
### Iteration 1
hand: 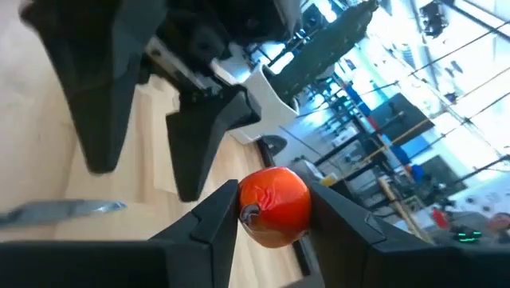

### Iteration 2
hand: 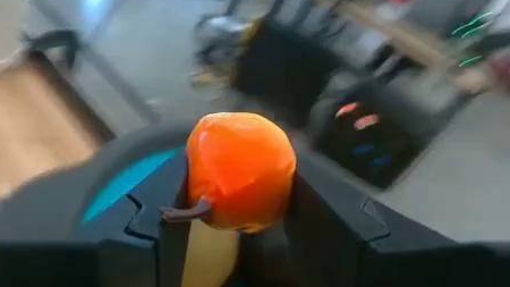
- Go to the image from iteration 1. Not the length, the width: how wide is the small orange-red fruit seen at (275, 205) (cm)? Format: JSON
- {"value_cm": 2.6}
